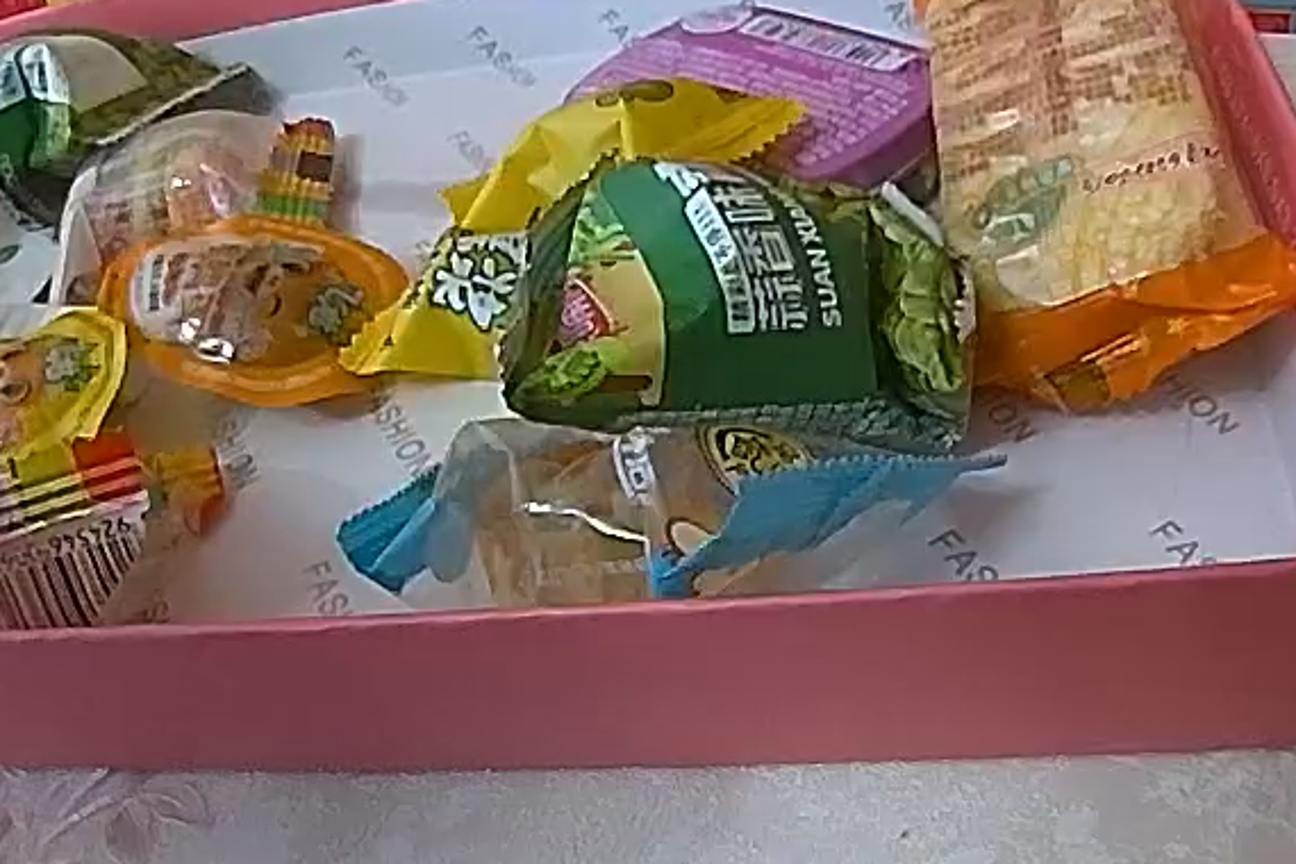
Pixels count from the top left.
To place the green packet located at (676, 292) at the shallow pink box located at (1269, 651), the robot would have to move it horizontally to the right in the image.
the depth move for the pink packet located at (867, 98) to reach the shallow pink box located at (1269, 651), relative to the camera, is closer
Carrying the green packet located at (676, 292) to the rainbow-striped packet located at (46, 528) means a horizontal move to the left in the frame.
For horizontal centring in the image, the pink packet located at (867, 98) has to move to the left.
